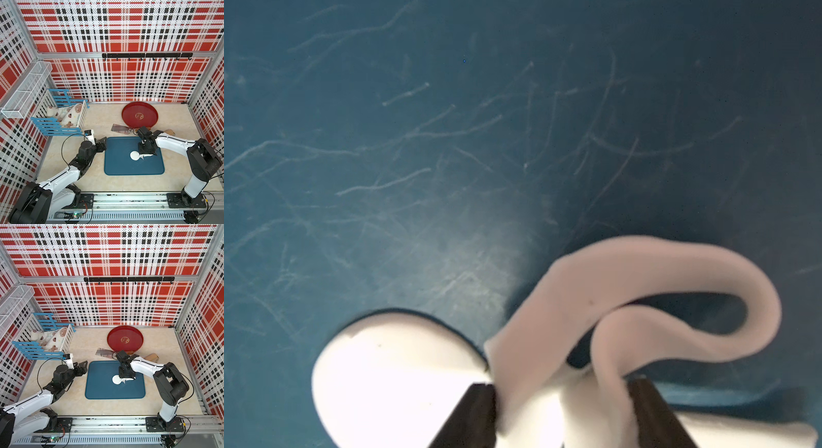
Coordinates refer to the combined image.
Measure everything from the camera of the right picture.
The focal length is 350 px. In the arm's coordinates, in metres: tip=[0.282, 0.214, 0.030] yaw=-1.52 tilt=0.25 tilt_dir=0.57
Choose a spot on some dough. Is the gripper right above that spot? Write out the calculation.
Dough: pixel (635, 293)
Spot straight below the gripper: (558, 401)
Offset right in the image ≈ 0.020 m
Offset up in the image ≈ 0.031 m
Image right, in the arm's axes = (cos(yaw), sin(yaw)) = (cos(-1.52), sin(-1.52)) = (0.051, -0.999)
Image up, in the arm's axes = (-sin(yaw), cos(yaw)) = (0.999, 0.051)
Move = offset right × image right + offset up × image up = 0.020 × (0.051, -0.999) + 0.031 × (0.999, 0.051) = (0.032, -0.018) m
Goal = tip + move = (0.282, 0.214) + (0.032, -0.018) = (0.314, 0.196) m
Length of the move = √(0.032² + (-0.018)²) = 0.037 m
Lined up (within 0.02 m)? 0.037 ≥ 0.02, so no
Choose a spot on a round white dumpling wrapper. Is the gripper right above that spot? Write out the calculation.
Round white dumpling wrapper: pixel (383, 390)
Spot straight below the gripper: (558, 401)
Offset right in the image ≈ -0.058 m
Offset up in the image ≈ -0.007 m (measured in the arm's xy plane; from this camera angle, the point appears above the landing spot)
Image right, in the arm's axes = (cos(yaw), sin(yaw)) = (cos(-1.52), sin(-1.52)) = (0.051, -0.999)
Image up, in the arm's axes = (-sin(yaw), cos(yaw)) = (0.999, 0.051)
Move = offset right × image right + offset up × image up = -0.058 × (0.051, -0.999) + (-0.007) × (0.999, 0.051) = (-0.010, 0.058) m
Goal = tip + move = (0.282, 0.214) + (-0.010, 0.058) = (0.272, 0.272) m
Length of the move = √((-0.010)² + 0.058²) = 0.059 m
Lined up (within 0.02 m)? 0.059 ≥ 0.02, so no
